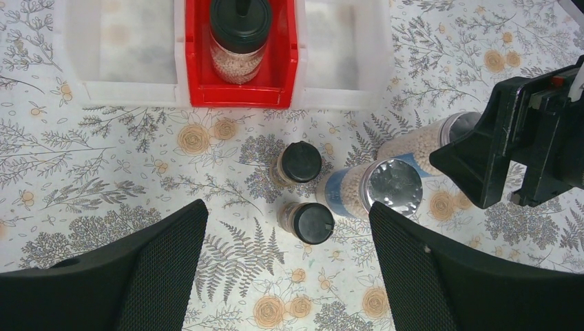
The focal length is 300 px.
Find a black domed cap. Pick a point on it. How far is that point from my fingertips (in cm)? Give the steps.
Where the fingertips would meet: at (289, 206), depth ≈ 14.9 cm
Black domed cap: at (240, 31), depth ≈ 28.6 cm
Forward = object depth - fingertip depth = 28.6 - 14.9 = 13.7 cm
Right of the fingertips ≈ -5.0 cm
Down from the fingertips ≈ -15.2 cm
Distance = sqrt(forward^2 + right^2 + down^2) = sqrt(13.7^2 + (-5.0)^2 + (-15.2)^2) = 21.1 cm
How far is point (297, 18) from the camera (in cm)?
33.8
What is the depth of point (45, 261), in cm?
32.8
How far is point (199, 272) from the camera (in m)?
0.361
